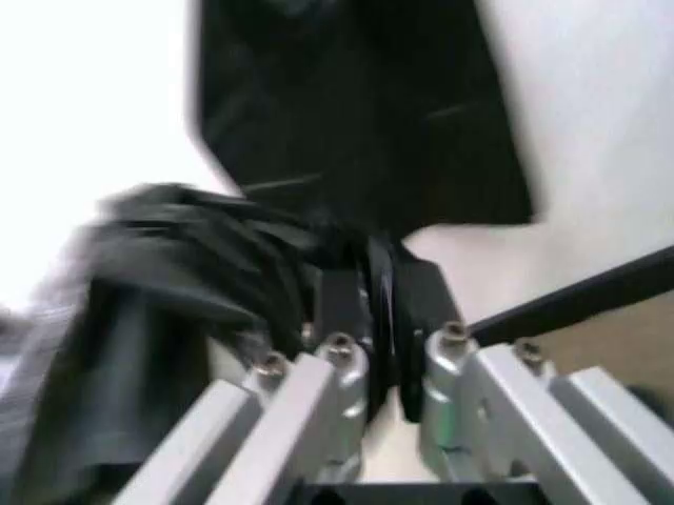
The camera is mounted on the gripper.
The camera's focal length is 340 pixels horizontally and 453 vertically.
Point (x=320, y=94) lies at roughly 14 in from the camera.
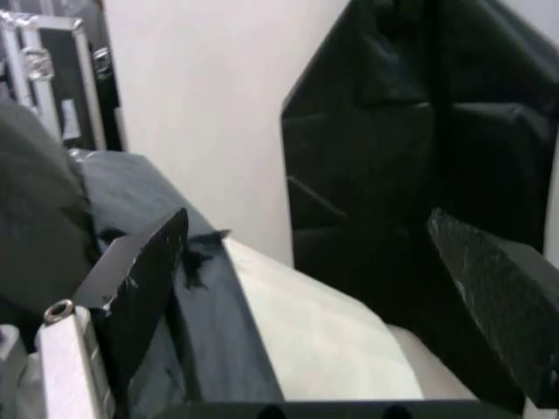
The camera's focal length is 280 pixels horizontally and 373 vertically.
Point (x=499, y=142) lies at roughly 10 in from the camera.
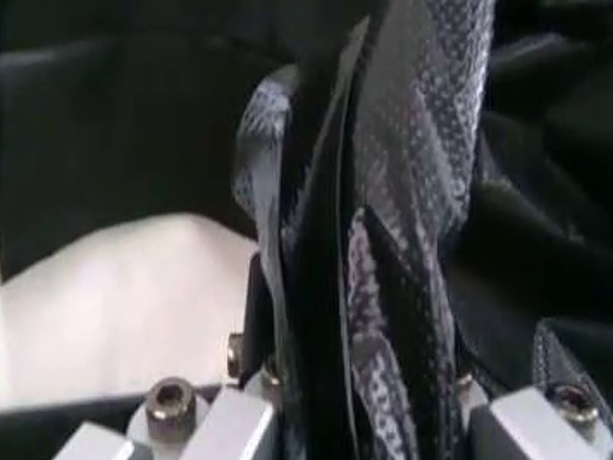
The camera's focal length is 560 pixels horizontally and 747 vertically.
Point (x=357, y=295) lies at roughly 4 in from the camera.
